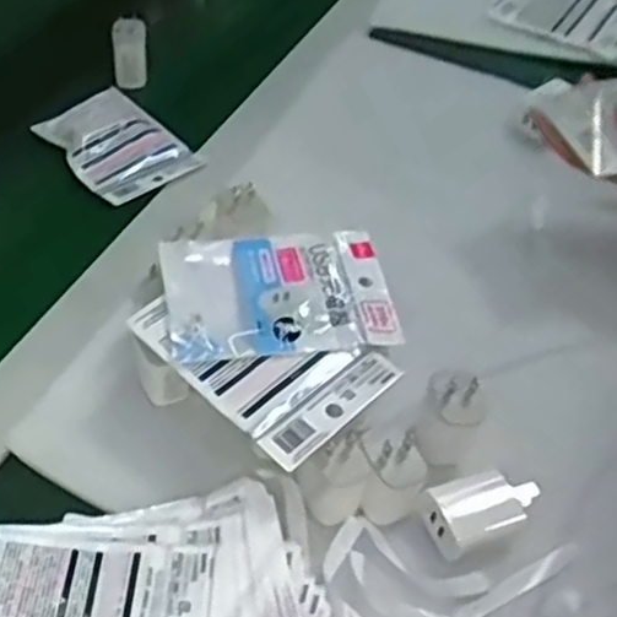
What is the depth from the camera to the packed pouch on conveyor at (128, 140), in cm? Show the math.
Opposite edges: (31, 127), (203, 165)
True span across the line of sight: about 15.0 cm
Apparent span = sqrt((203 - 31)^2 + (165 - 127)^2) = 176 px
Focal length: about 840 px
Depth = focal length * true span / apparent span = 840 * 15.0 / 176 = 71.6 cm
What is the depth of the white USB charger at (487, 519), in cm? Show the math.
Opposite edges: (429, 536), (534, 482)
True span across the line of sight: about 6.8 cm
Apparent span = sqrt((534 - 429)^2 + (536 - 482)^2) = 118 px
Depth = focal length * true span / apparent span = 840 * 6.8 / 118 = 48.4 cm
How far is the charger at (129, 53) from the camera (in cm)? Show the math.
Opposite edges: (129, 17), (131, 91)
True span across the line of sight: about 6.9 cm
Apparent span = sqrt((131 - 129)^2 + (91 - 17)^2) = 74 px
Depth = focal length * true span / apparent span = 840 * 6.9 / 74 = 78.3 cm
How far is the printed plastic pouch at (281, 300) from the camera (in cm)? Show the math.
Opposite edges: (165, 306), (386, 283)
True span across the line of sight: about 13.9 cm
Apparent span = sqrt((386 - 165)^2 + (306 - 283)^2) = 222 px
Depth = focal length * true span / apparent span = 840 * 13.9 / 222 = 52.6 cm
